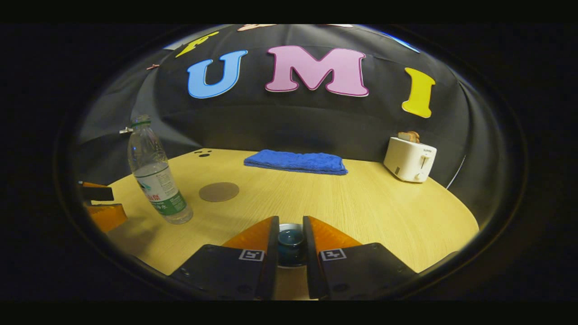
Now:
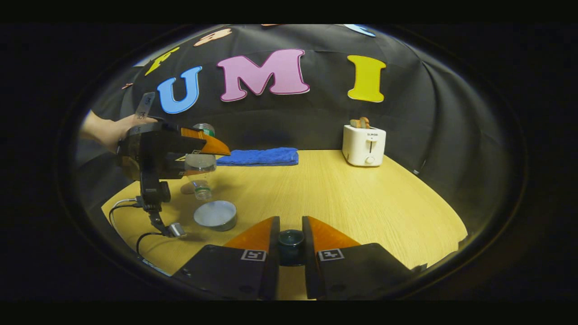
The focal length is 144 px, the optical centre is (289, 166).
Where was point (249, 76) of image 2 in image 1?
[305, 68]
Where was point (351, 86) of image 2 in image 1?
[405, 98]
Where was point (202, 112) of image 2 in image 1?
[237, 101]
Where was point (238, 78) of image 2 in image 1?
[291, 68]
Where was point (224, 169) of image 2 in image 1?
[257, 172]
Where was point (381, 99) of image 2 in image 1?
[428, 115]
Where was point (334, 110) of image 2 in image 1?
[384, 120]
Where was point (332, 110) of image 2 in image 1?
[382, 119]
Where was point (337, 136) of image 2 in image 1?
[381, 148]
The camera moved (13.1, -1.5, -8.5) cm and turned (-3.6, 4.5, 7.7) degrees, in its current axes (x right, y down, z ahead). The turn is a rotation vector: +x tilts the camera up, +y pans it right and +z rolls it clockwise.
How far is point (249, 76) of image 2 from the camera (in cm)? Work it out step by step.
Same point in image 1: (305, 68)
Lens distortion: too large to triangulate
Depth: about 48.1 cm
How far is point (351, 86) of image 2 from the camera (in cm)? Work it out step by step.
Same point in image 1: (405, 98)
Lens distortion: too large to triangulate
Depth: about 48.6 cm
